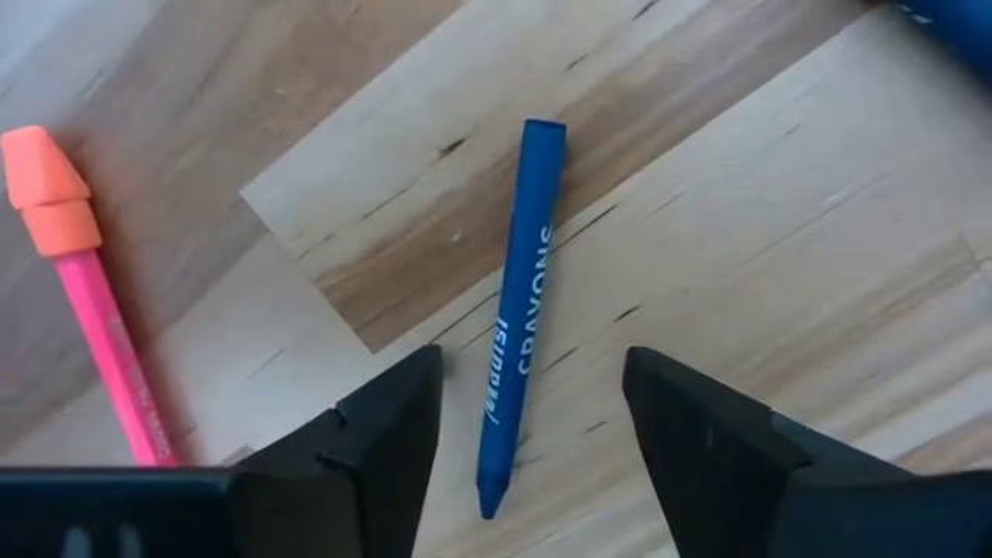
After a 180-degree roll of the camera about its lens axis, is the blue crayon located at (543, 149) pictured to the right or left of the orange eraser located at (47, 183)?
left

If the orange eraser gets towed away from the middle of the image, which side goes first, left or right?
left

